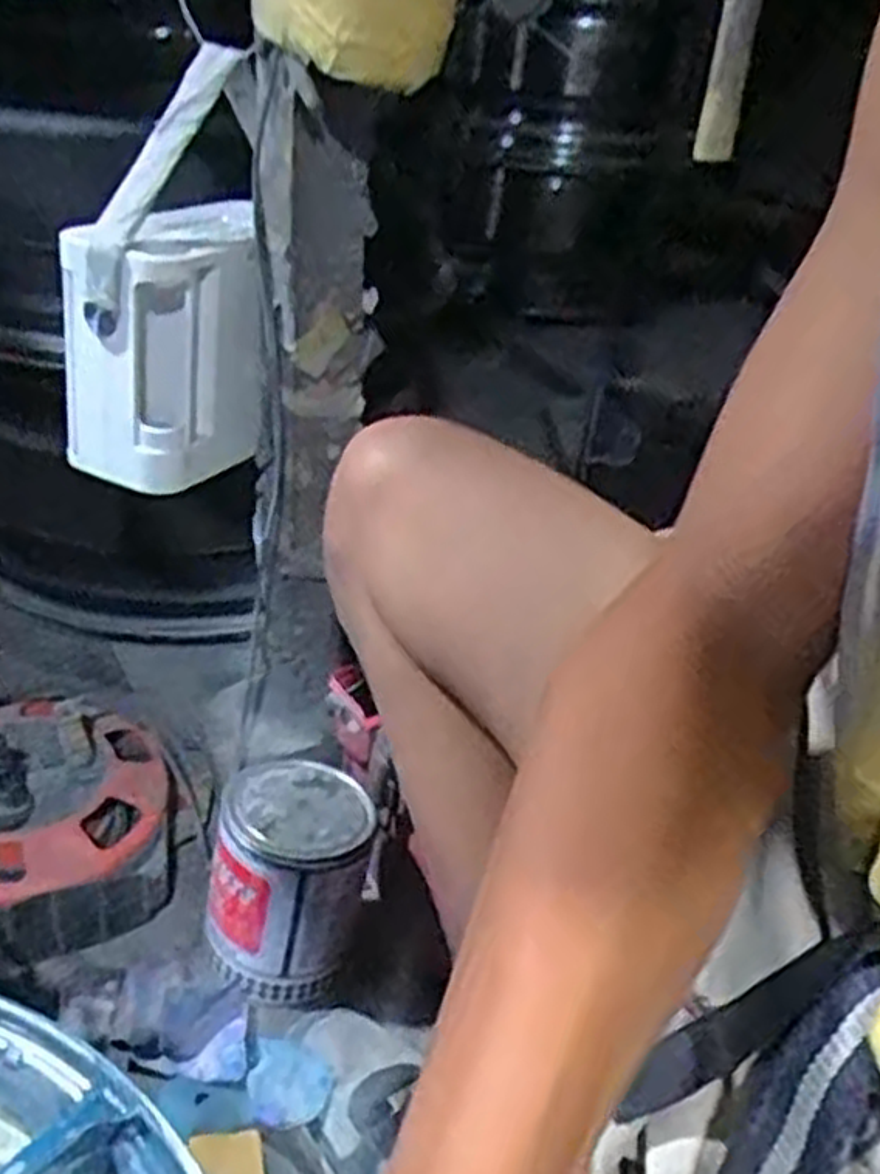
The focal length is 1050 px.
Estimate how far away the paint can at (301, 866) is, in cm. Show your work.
Edges: (308, 760), (267, 1003)
Actual size ≈ 17.3 cm
Size in pixels = √((308 - 267)² + (1003 - 760)²) = 246 px
Distance = focal length × actual size / size in pixels = 1050 × 17.3 / 246 = 73.8 cm
